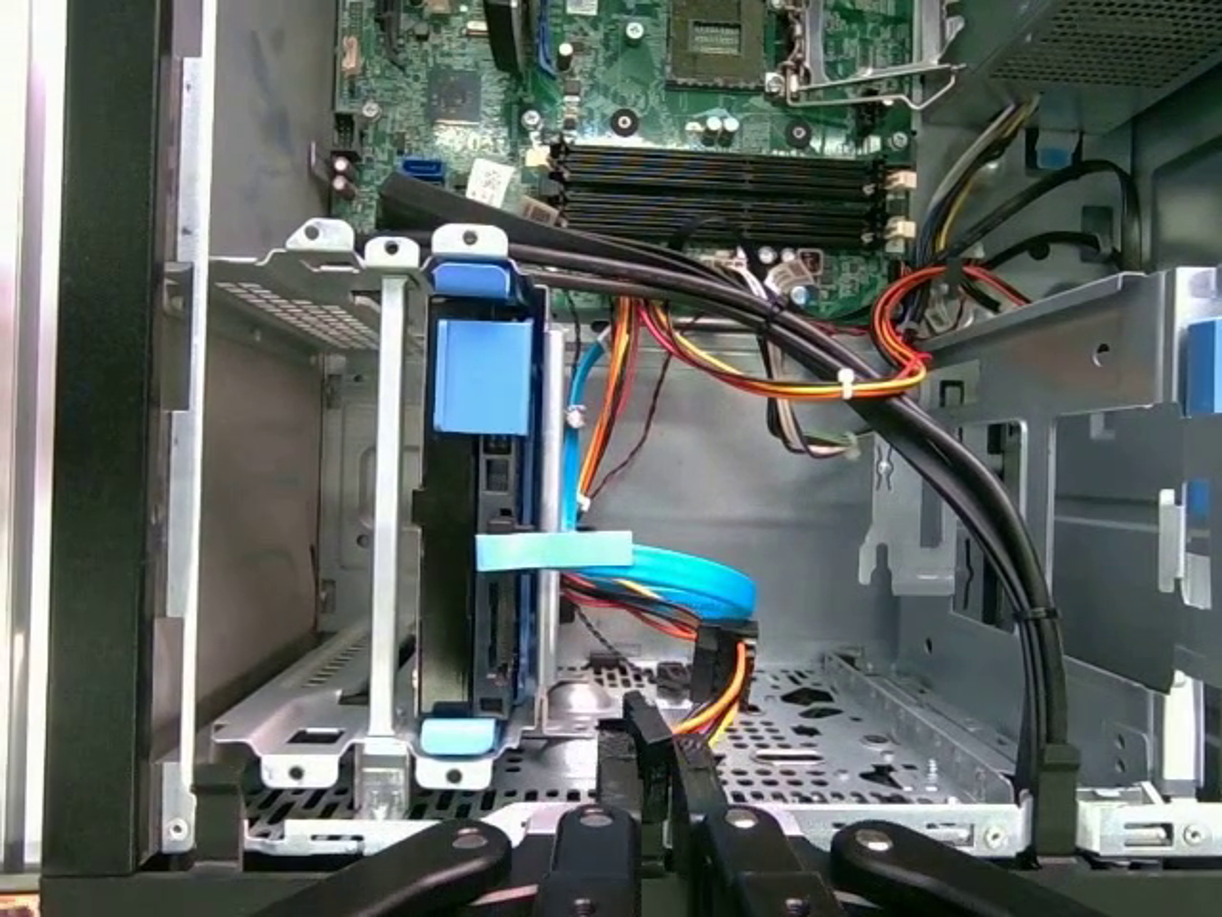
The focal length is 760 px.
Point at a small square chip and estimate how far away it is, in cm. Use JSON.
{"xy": [455, 104], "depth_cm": 31.3}
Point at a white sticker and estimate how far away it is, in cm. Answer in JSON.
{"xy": [489, 176], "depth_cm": 24.6}
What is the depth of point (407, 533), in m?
0.183
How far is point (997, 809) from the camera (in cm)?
17.1
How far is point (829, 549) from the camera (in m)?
0.341
